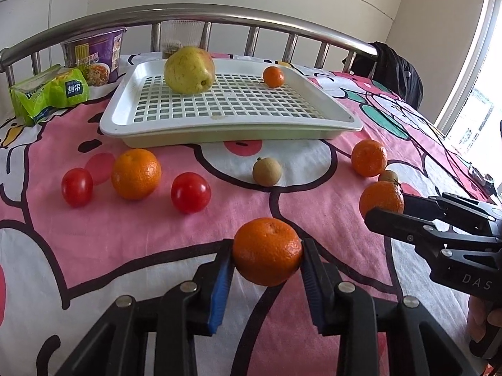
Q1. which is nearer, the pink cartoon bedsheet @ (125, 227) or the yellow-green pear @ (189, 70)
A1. pink cartoon bedsheet

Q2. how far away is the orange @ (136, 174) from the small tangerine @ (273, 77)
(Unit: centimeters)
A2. 28.1

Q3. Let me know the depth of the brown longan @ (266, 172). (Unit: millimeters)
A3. 184

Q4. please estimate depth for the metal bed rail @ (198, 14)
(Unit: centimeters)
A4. 43.4

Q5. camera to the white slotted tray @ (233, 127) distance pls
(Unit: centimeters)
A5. 19.5

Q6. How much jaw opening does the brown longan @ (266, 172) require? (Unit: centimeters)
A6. 2.5

